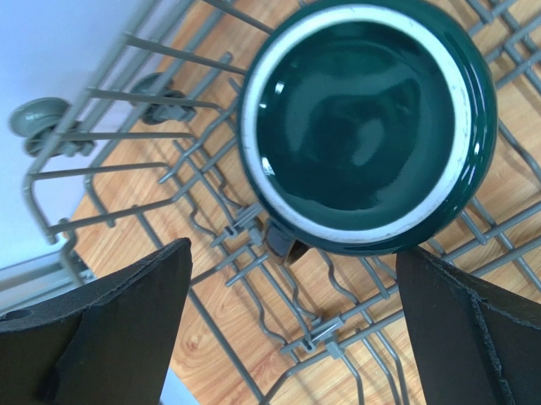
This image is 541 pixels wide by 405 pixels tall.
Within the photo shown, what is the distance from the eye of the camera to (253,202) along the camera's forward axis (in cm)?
23.9

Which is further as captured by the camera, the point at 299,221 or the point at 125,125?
the point at 125,125

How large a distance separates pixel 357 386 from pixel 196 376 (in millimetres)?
133

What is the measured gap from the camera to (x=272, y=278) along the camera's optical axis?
24.2cm

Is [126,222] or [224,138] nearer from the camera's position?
[224,138]

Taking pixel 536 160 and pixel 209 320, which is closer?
pixel 536 160

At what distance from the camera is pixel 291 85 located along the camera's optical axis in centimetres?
11.7

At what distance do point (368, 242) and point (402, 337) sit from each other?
0.128 m

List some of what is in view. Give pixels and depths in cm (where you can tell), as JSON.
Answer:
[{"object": "rack wires", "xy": [540, 211]}, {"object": "mug", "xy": [366, 127], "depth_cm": 11.0}]

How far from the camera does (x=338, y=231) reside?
11.7 centimetres

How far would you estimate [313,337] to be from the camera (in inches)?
9.23

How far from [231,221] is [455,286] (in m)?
0.171

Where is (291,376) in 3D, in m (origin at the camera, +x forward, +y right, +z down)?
(0.253, 0.015, 0.122)

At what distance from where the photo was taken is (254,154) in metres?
0.124

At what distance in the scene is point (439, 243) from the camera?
0.627 ft

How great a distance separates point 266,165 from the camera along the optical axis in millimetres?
124

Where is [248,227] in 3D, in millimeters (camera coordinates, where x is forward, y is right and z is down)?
(243, -14, 16)

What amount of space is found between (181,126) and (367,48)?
0.175 metres
